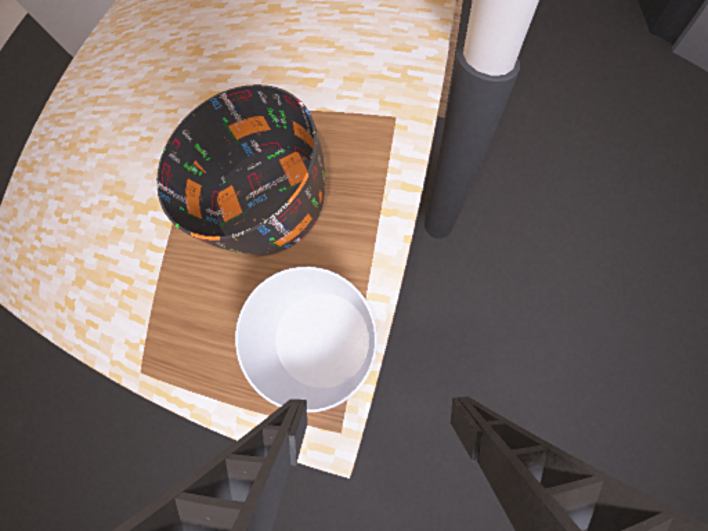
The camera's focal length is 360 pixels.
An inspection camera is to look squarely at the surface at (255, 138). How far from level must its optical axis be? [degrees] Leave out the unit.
11
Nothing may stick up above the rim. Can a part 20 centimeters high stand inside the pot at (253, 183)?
Nope.
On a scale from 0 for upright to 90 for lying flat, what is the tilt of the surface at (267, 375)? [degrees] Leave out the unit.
7
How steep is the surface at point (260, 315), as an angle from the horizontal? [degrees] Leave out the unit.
83
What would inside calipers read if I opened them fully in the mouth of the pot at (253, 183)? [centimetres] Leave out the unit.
16
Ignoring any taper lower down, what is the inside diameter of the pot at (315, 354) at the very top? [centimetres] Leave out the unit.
12
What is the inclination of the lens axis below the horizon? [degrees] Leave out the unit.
76
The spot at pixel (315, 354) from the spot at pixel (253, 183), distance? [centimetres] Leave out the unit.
22
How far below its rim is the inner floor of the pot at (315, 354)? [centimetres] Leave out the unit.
8
